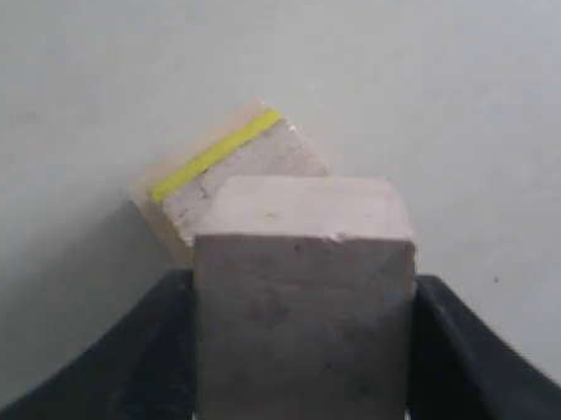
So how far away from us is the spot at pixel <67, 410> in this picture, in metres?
Approximately 0.07 metres.
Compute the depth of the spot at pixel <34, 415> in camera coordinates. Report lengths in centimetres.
Approximately 7 centimetres.
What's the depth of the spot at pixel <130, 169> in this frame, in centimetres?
Approximately 38 centimetres.
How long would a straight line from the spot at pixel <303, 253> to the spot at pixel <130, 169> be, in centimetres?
Approximately 29 centimetres.
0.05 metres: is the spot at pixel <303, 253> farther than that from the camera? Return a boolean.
True
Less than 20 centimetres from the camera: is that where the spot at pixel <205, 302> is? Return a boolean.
True
